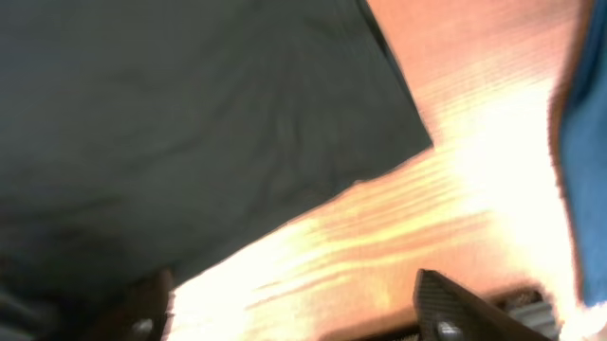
side-to-side offset of the cloth at (584, 118) from fingertips Answer: 219 mm to the right
Approach-axis distance from fingertips to the cloth at (584, 118), please. Answer: 161 mm
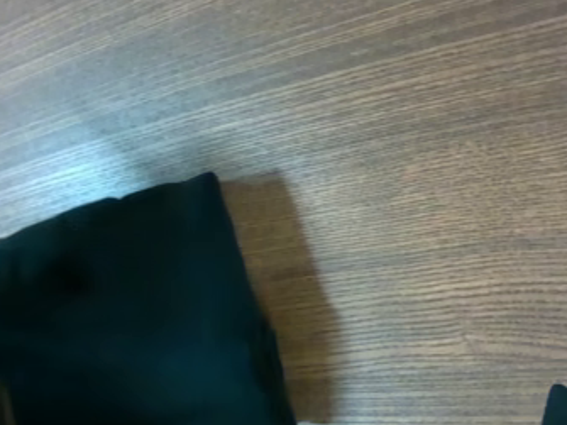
side-to-side offset of the cloth at (117, 329) from fingertips Answer: 83 mm to the left
Approach-axis distance from fingertips to the cloth at (117, 329), please. Answer: 139 mm
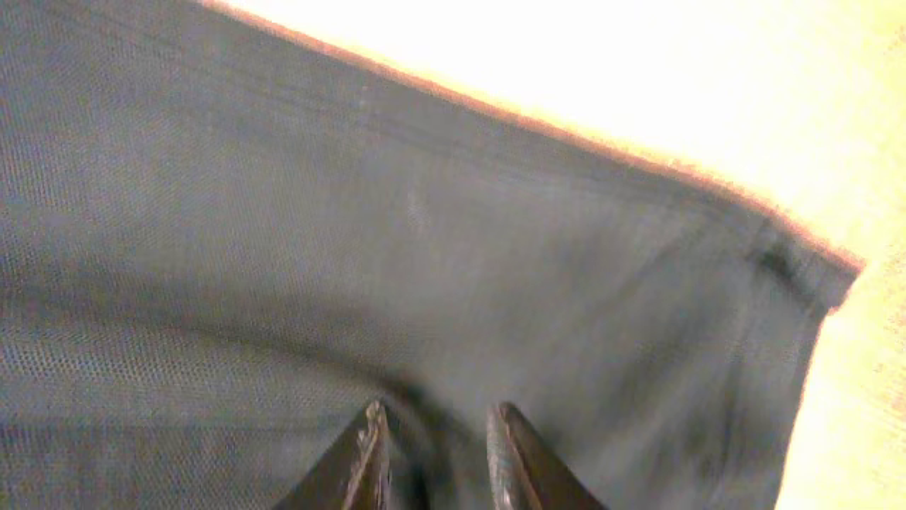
side-to-side offset of the cloth at (300, 245) from fingertips Answer: 39 mm to the left
Approach-axis distance from fingertips to the cloth at (300, 245), please. Answer: 39 mm
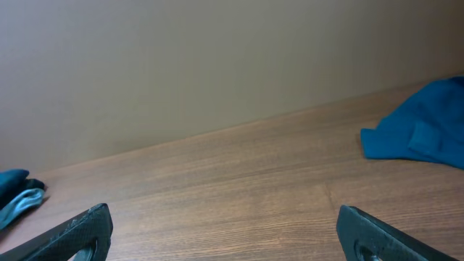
side-to-side offset of the cloth at (417, 134) from fingertips Answer: 294 mm to the right
Approach-axis distance from fingertips to the cloth at (417, 134), please. Answer: 261 mm
